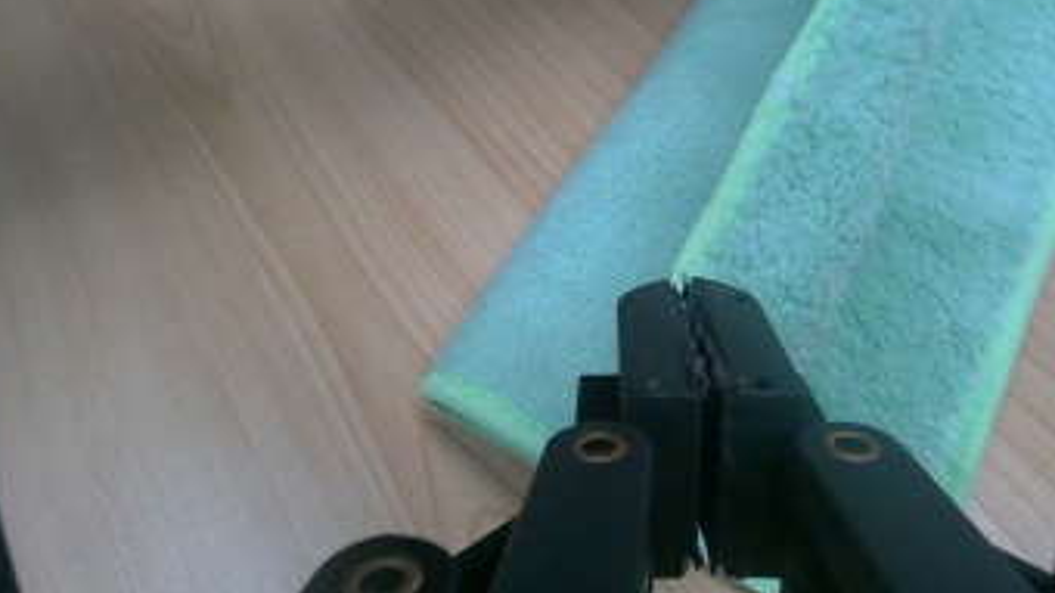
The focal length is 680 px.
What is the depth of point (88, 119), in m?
0.228
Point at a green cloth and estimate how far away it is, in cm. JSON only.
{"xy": [836, 159], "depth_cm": 17.2}
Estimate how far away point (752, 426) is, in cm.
7.6
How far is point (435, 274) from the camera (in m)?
0.193
